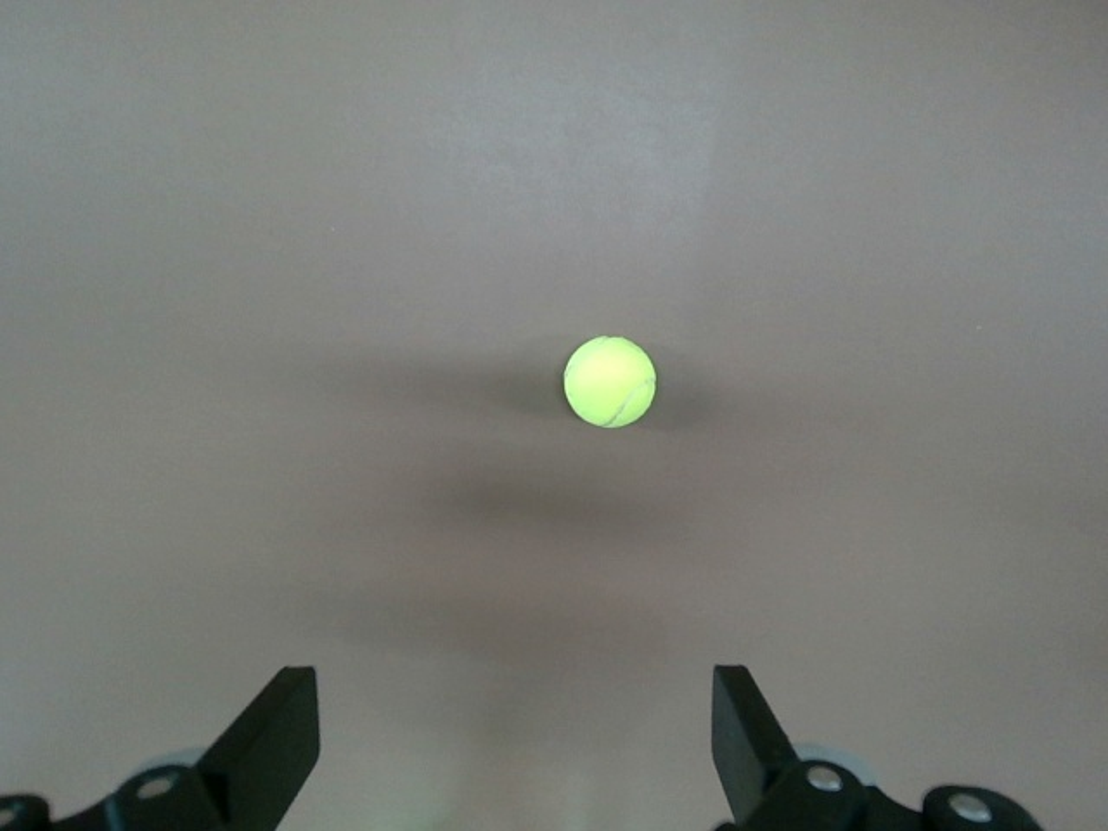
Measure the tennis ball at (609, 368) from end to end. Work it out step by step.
Real span: about 6.4 cm
Opposite edges: (609, 336), (609, 426)
Span in the image = 426 - 336 = 90 px
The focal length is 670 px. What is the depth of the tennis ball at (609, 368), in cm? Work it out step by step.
Depth = focal length * real span / span in the image = 670 * 6.4 / 90 = 47.6 cm
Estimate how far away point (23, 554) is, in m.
0.56
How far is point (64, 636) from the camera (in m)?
0.58
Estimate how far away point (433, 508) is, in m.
0.55
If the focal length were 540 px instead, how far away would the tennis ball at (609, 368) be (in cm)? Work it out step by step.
Depth = focal length * real span / span in the image = 540 * 6.4 / 90 = 38.4 cm
